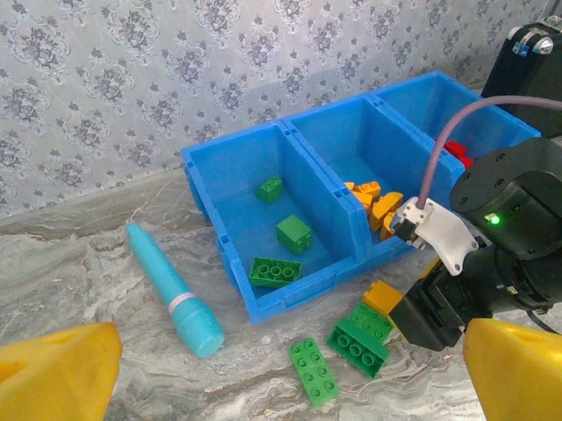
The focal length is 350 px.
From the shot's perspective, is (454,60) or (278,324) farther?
(454,60)

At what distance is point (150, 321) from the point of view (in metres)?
0.430

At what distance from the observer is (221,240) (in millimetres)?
373

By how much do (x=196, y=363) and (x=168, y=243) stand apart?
18.5 centimetres

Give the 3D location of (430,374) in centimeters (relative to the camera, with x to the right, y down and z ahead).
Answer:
(16.1, 18.2, 37.9)

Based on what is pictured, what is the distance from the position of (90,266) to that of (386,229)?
1.379 feet

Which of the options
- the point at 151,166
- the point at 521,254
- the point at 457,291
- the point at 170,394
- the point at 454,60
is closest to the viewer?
the point at 521,254

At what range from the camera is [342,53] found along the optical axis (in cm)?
61.0

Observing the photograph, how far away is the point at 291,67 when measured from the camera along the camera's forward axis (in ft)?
1.938

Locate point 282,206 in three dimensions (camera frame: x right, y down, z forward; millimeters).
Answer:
(-5, -7, 543)

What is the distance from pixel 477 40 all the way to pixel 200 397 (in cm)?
82.5

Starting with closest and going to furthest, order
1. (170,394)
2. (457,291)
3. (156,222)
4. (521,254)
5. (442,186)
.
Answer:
1. (521,254)
2. (457,291)
3. (170,394)
4. (442,186)
5. (156,222)

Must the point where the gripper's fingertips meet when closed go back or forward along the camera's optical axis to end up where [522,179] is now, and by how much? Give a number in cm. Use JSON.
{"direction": "forward", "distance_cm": 12.1}

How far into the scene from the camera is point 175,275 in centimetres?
43.3

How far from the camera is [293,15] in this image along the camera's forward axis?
1.738ft

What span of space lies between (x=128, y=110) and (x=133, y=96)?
26 mm

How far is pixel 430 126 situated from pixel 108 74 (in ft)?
1.777

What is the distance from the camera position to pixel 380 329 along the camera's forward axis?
395 mm

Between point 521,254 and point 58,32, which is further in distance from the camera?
point 58,32

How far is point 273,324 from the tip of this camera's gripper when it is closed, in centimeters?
34.7

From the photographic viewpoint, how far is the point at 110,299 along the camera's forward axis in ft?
1.479

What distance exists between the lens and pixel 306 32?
0.556 metres

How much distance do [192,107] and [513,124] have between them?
48.9 cm

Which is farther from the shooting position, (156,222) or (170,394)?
(156,222)

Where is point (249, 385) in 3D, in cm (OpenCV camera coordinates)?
(-3.9, 19.3, 37.8)

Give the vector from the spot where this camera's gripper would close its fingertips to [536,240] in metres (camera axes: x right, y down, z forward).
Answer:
(0.164, -0.015, 0.131)

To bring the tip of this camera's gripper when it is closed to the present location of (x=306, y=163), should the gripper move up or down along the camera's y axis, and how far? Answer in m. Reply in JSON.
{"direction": "up", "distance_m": 0.097}
